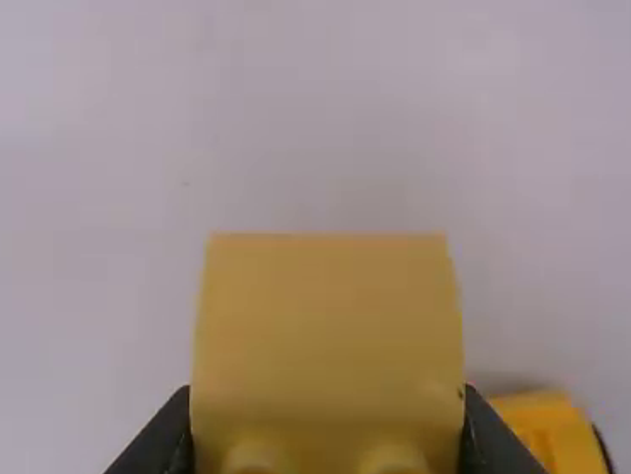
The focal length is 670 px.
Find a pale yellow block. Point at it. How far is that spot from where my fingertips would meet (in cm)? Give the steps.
Where the fingertips would meet: pixel (316, 423), depth ≈ 9.5 cm
Pale yellow block: pixel (326, 367), depth ≈ 8.2 cm
Ahead = object depth - fingertip depth = 8.2 - 9.5 = -1.3 cm
Right of the fingertips ≈ 0.1 cm
Down from the fingertips ≈ -1.2 cm
Total distance = sqrt(ahead^2 + right^2 + down^2) = sqrt((-1.3)^2 + 0.1^2 + (-1.2)^2) = 1.8 cm
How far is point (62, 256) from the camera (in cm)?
20.7
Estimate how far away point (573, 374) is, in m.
0.189
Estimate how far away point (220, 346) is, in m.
0.084
